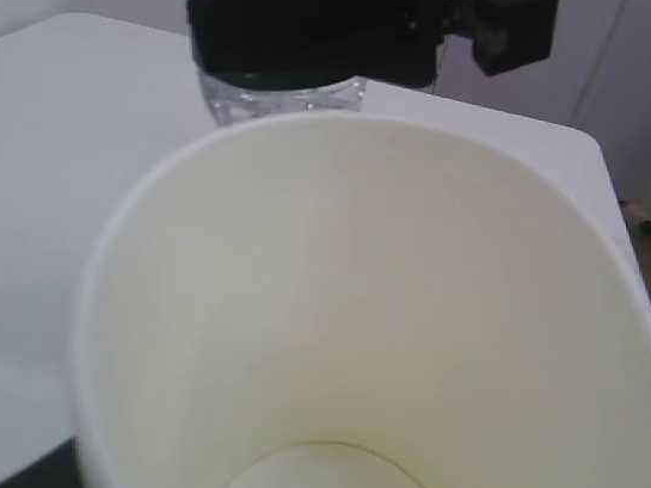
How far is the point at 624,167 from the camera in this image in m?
1.762

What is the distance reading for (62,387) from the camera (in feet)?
0.874

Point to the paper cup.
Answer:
(388, 328)

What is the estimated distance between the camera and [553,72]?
5.164 feet

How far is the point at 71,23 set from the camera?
2.040 ft

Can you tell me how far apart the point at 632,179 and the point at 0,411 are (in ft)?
6.200

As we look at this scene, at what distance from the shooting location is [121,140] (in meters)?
0.443

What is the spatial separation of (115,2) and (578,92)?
1.293m

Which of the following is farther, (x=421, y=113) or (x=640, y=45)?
(x=640, y=45)

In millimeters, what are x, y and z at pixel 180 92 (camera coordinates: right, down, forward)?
(-129, -136, 526)

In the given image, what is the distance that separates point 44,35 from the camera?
0.585 metres

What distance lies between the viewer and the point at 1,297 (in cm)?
30.3

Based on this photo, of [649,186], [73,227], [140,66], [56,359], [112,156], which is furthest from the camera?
[649,186]

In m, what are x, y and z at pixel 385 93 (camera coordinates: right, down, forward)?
(0.061, -0.154, 0.599)

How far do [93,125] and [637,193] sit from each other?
5.848 ft

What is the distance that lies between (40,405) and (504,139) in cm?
45.1

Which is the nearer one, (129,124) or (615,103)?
(129,124)

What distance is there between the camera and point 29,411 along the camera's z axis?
0.836ft
